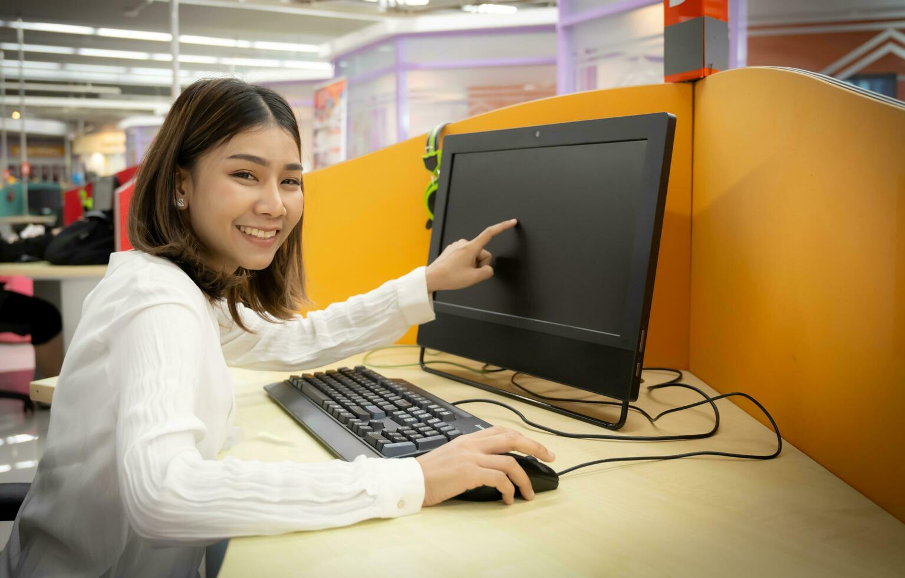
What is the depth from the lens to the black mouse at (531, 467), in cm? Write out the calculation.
Edges: (453, 497), (558, 485)
Actual size across the line of sight ≈ 10.2 cm
Size in pixels = √((558 − 453)² + (497 − 485)²) = 106 px
Focal length ≈ 670 px
Distance from the camera = focal length × actual size ÷ size in pixels = 670 × 10.2 ÷ 106 = 64.5 cm
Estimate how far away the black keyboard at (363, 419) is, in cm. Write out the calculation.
Edges: (265, 386), (489, 426)
Actual size across the line of sight ≈ 28.3 cm
Size in pixels = √((489 − 265)² + (426 − 386)²) = 228 px
Distance from the camera = focal length × actual size ÷ size in pixels = 670 × 28.3 ÷ 228 = 83.2 cm
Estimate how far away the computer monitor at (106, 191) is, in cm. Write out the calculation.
Edges: (106, 176), (106, 211)
Actual size across the line of sight ≈ 15.9 cm
Size in pixels = 211 − 176 = 35 px
Distance from the camera = focal length × actual size ÷ size in pixels = 670 × 15.9 ÷ 35 = 304.4 cm
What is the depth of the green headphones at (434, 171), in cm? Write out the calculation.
Edges: (442, 123), (425, 227)
Actual size across the line of sight ≈ 21.3 cm
Size in pixels = √((442 − 425)² + (227 − 123)²) = 105 px
Distance from the camera = focal length × actual size ÷ size in pixels = 670 × 21.3 ÷ 105 = 135.9 cm
